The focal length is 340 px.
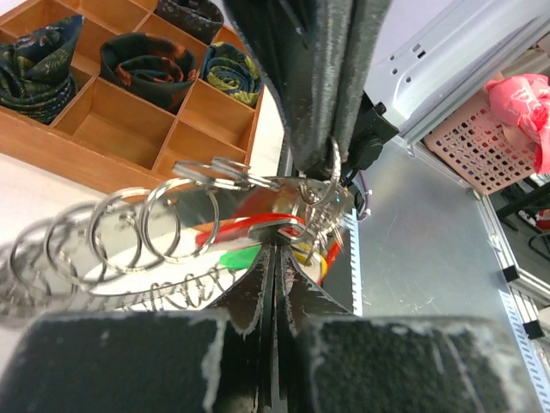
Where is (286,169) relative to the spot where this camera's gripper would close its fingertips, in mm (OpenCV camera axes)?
(11, -71, 326)

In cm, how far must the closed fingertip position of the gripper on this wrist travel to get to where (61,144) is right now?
22.5

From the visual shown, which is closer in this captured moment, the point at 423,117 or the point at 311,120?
the point at 311,120

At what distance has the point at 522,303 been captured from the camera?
0.627 metres

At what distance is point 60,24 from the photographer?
27.5 cm

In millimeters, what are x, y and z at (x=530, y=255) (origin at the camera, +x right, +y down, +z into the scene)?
(2322, 456, 3075)

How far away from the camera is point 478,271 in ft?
1.989

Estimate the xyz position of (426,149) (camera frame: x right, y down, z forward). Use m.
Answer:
(0.352, -0.136, 0.803)

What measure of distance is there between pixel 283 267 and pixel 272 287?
0.017m

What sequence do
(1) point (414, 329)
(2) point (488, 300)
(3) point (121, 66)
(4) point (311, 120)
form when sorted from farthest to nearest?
(2) point (488, 300)
(3) point (121, 66)
(4) point (311, 120)
(1) point (414, 329)

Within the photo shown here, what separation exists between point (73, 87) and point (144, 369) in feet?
1.140

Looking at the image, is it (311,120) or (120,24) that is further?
(120,24)

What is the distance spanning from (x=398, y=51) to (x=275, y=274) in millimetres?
345

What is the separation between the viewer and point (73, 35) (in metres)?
0.270

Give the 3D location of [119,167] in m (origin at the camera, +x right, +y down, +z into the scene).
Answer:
(-0.138, -0.033, 0.285)

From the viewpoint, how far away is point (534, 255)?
3113mm

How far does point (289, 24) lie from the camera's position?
0.345 feet

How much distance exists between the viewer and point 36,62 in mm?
271

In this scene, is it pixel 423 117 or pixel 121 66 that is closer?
pixel 121 66

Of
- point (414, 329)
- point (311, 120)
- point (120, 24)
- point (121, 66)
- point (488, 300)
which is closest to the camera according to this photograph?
point (414, 329)

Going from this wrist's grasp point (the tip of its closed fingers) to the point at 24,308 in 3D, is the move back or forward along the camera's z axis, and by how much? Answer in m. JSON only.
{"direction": "forward", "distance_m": 0.081}

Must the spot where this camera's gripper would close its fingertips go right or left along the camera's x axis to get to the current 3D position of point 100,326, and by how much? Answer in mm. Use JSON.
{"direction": "left", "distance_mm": 16}

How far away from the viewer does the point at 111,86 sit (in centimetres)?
32.3

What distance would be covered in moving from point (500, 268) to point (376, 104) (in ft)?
1.652

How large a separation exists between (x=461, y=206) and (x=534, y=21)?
35.7 centimetres

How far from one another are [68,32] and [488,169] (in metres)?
0.836

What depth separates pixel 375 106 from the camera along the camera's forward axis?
37.2 centimetres
